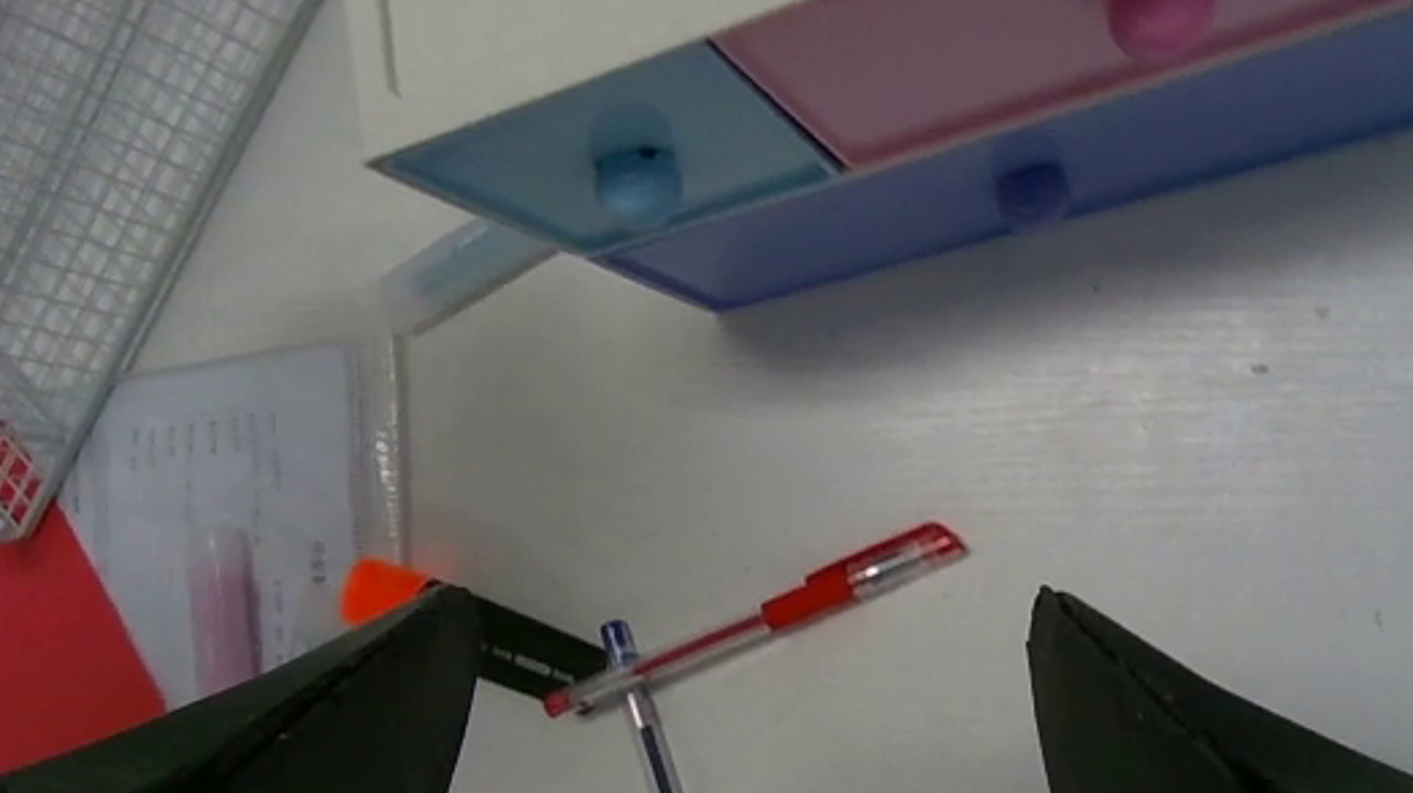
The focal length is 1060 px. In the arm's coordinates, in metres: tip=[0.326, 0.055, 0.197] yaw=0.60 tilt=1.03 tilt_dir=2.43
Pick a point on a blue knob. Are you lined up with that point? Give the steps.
Blue knob: pixel (637, 179)
Where the gripper would land if lowered vertically: (1010, 601)
Gap right in the picture ≈ -0.055 m
Gap up in the picture ≈ 0.092 m
Picture right, in the arm's axes = (cos(yaw), sin(yaw)) = (cos(0.60), sin(0.60)) = (0.825, 0.565)
Picture up, in the arm's axes = (-sin(yaw), cos(yaw)) = (-0.565, 0.825)
Move = gap right × picture right + gap up × picture up = -0.055 × (0.825, 0.565) + 0.092 × (-0.565, 0.825) = (-0.097, 0.045) m
Goal = tip + move = (0.326, 0.055) + (-0.097, 0.045) = (0.229, 0.100) m
Distance to move = √((-0.097)² + 0.045²) = 0.107 m
Lined up (within 0.02 m)? 0.107 ≥ 0.02, so no
